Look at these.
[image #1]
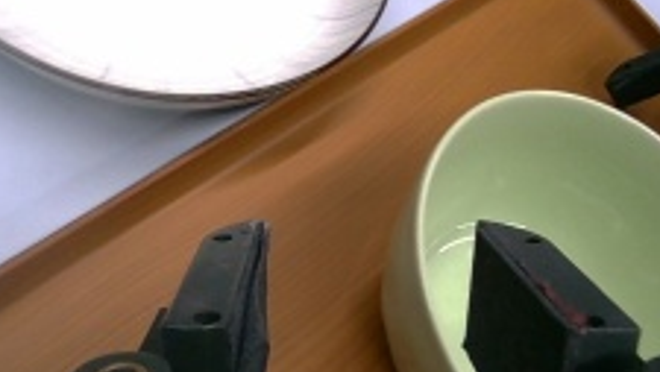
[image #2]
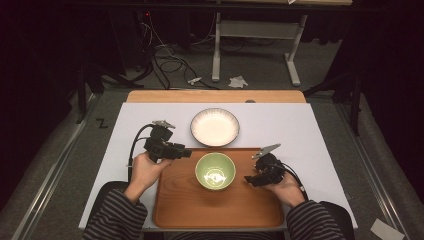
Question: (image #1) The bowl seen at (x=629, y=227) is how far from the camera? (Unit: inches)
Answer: 11.3 inches

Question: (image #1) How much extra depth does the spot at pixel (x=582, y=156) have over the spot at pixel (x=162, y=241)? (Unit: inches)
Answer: 1.5 inches

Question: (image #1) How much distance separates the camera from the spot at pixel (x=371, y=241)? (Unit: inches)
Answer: 11.1 inches

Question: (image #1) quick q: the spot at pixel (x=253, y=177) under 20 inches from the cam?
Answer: yes

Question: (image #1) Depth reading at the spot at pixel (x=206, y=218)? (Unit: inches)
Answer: 10.1 inches

